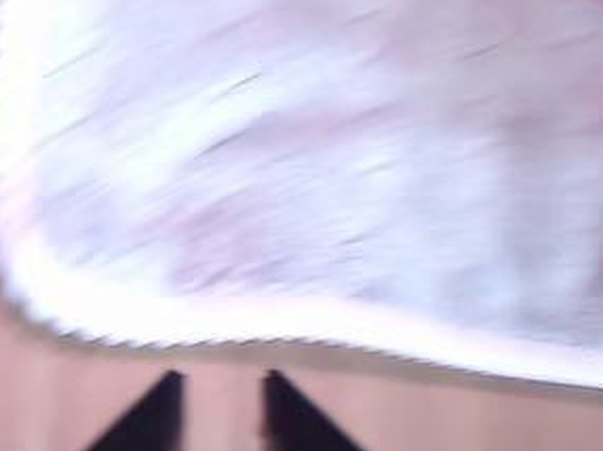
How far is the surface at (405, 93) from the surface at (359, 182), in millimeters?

approx. 34 mm

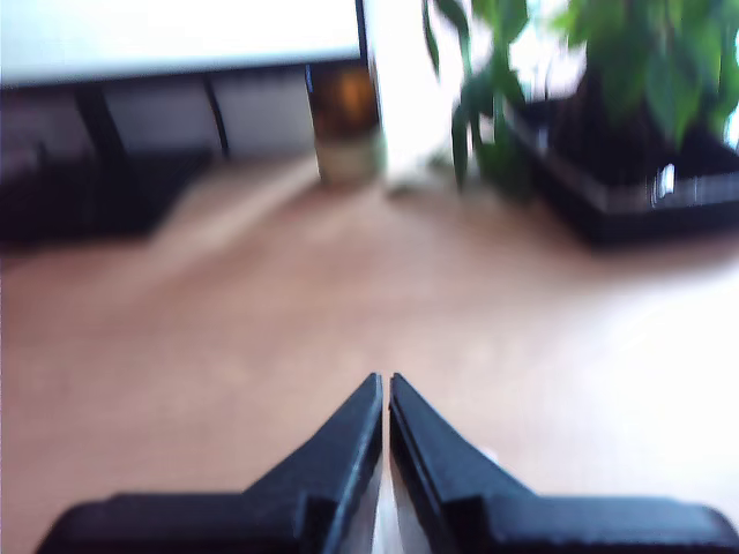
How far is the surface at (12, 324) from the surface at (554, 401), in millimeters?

approx. 332 mm

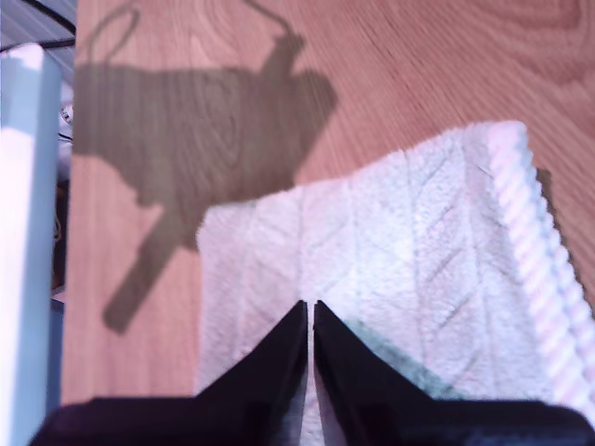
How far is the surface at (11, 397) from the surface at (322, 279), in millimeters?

approx. 189 mm

